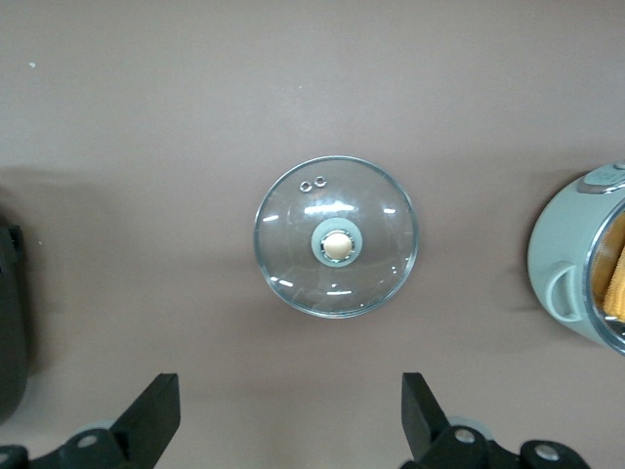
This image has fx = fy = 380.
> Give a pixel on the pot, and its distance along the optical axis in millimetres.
(562, 259), 467 millimeters
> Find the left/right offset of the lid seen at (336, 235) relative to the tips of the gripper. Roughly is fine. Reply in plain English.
Measured left/right from the fingertips, the lid seen at (336, 235) sits 39 millimeters to the right.
